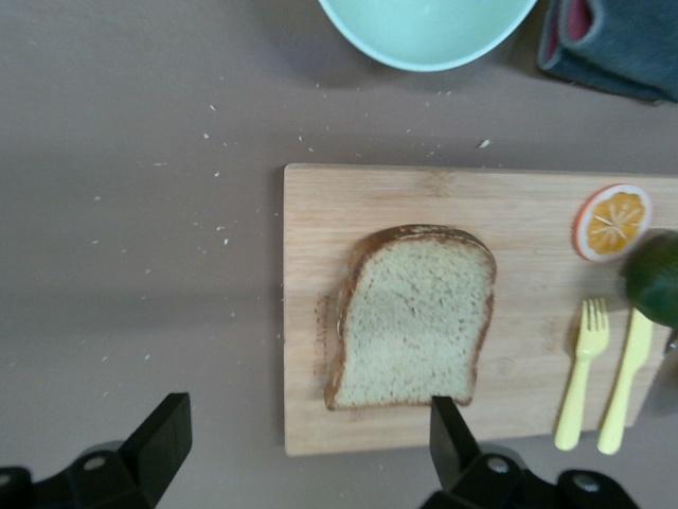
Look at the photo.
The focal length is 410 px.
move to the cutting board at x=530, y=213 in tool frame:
14.2 cm to the right, 7.5 cm up and 12.5 cm forward
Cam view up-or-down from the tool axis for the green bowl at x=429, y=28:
Up
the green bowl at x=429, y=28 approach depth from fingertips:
7.2 cm
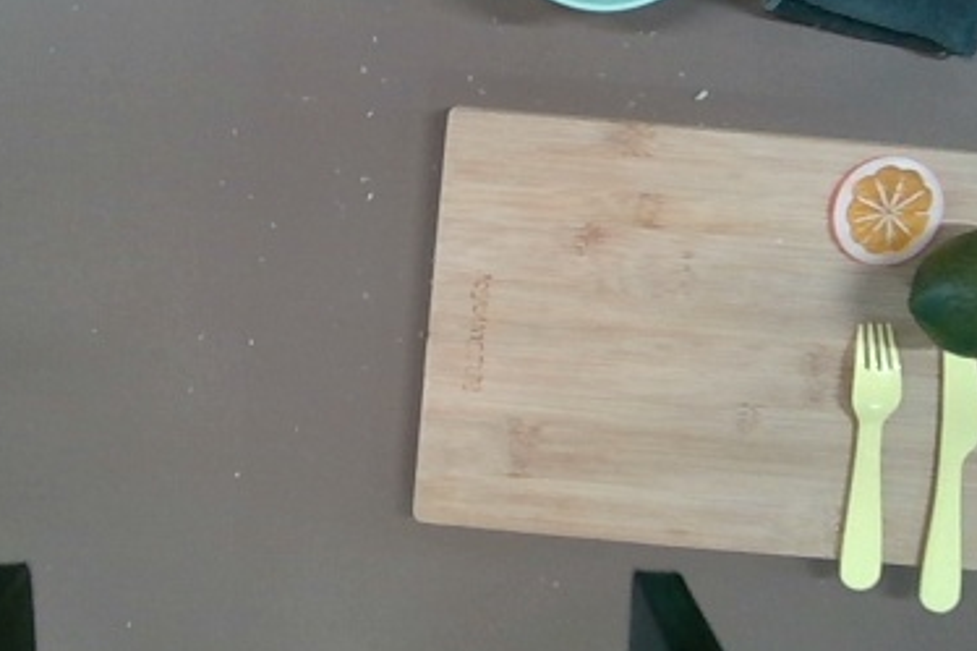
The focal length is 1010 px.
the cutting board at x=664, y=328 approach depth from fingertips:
37.7 cm
